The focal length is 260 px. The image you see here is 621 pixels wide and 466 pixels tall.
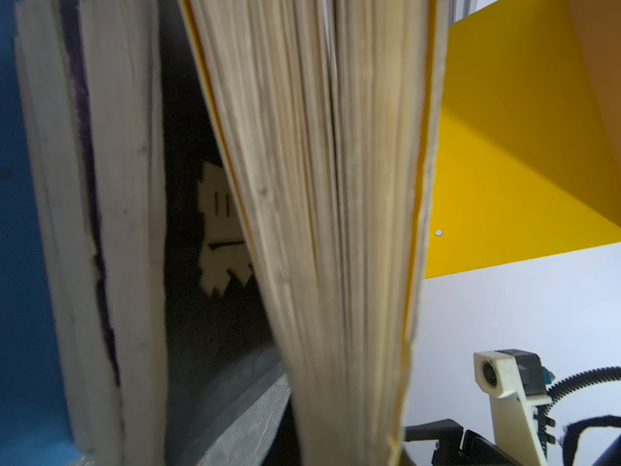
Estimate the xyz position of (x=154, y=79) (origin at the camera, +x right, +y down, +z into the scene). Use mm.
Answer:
(-44, -40, 76)

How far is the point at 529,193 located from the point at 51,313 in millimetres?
285

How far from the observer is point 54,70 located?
0.085 m

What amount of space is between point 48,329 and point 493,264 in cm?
26.6

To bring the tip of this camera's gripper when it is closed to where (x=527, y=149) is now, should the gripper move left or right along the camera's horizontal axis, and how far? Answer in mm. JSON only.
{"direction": "right", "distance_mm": 165}

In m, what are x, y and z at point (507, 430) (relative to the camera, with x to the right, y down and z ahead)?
(0.166, 0.155, 0.211)

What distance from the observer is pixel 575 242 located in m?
0.182

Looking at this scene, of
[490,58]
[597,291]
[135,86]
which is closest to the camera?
[135,86]

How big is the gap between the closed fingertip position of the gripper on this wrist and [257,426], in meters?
0.322

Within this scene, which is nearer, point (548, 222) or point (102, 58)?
point (102, 58)

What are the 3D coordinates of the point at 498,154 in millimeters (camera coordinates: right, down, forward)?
(155, -60, 204)

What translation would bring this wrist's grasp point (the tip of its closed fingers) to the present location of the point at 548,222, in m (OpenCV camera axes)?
(0.178, -0.057, 0.095)

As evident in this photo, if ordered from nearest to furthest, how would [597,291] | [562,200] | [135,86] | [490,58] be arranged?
[135,86] < [562,200] < [490,58] < [597,291]

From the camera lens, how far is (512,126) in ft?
0.651

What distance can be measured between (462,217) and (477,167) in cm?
4.1

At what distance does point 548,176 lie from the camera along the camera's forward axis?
0.617 ft

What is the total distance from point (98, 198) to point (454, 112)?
0.817ft

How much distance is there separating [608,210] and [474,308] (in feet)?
1.400

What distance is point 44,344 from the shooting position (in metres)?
0.094

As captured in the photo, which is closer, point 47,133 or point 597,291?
point 47,133

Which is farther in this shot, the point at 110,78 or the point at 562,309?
the point at 562,309

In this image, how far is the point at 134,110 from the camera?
76 mm

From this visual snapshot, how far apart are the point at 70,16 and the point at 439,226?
24.2cm

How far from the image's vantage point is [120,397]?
81 mm

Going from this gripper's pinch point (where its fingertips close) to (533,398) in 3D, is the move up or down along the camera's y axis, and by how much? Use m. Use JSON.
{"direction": "down", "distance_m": 0.078}

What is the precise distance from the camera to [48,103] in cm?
8.7

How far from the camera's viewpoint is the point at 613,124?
165mm
